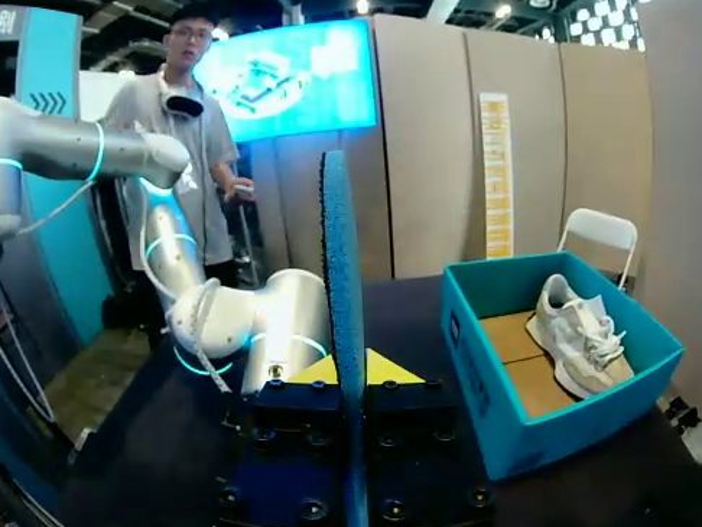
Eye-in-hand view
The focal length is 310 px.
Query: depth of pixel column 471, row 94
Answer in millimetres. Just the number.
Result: 1679
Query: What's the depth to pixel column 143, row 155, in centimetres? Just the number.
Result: 44.1
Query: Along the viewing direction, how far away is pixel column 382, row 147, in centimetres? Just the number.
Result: 167.7
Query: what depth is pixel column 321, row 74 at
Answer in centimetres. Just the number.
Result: 139.9
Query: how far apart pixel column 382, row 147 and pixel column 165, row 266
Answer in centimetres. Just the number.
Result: 149.9
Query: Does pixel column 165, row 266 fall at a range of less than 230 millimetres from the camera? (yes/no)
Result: no
